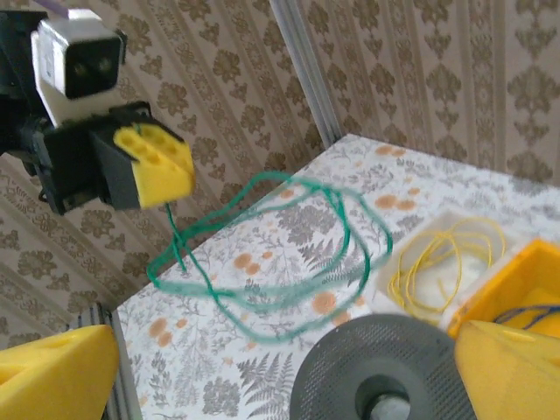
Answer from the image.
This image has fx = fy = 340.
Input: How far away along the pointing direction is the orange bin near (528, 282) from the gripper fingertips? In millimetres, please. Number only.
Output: 258
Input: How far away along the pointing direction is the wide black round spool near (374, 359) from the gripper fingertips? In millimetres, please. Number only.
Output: 200
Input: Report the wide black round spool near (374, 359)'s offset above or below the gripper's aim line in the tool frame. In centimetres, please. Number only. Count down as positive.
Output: 23.6
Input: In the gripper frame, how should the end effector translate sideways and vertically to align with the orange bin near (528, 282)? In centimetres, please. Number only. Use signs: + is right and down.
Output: [29.5, 17.8]
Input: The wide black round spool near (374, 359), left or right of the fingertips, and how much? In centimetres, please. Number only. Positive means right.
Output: 10.1
